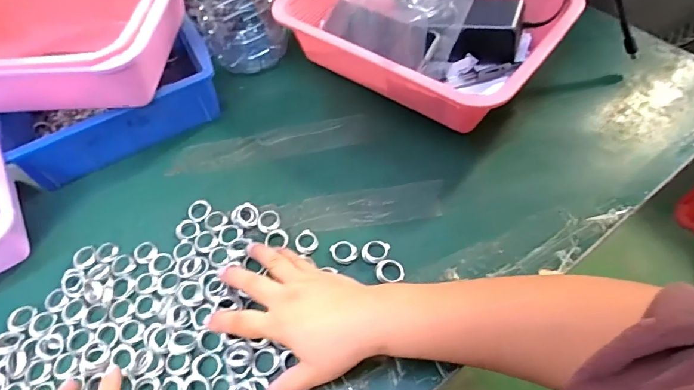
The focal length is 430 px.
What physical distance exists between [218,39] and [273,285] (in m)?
0.38

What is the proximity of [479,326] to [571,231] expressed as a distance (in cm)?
16.4

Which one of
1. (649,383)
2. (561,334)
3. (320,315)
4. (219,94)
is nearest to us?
(649,383)

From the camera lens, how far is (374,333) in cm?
31.9

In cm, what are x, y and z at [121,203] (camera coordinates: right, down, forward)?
(-25.4, 0.9, 47.5)

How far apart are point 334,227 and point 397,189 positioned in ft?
0.25

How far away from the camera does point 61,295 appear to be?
0.40 meters

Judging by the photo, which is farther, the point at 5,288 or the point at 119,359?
the point at 5,288

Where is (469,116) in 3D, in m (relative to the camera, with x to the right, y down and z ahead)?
(0.128, -0.082, 0.460)

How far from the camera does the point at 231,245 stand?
0.42 metres

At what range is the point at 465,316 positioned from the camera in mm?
316

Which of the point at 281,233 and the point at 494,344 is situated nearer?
the point at 494,344

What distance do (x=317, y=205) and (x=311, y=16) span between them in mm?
260

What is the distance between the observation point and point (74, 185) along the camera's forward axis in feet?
1.62

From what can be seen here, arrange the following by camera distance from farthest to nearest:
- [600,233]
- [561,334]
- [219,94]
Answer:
[219,94], [600,233], [561,334]

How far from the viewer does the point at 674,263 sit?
1121 millimetres

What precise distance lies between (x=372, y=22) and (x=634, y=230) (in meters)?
0.99

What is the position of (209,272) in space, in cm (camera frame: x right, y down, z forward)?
(-13.1, 7.4, 40.4)

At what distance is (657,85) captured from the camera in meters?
0.51

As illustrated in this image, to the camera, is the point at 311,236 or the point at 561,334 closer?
the point at 561,334

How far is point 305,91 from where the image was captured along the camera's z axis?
0.55 meters

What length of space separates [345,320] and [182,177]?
0.28 metres

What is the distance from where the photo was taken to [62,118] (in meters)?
0.54
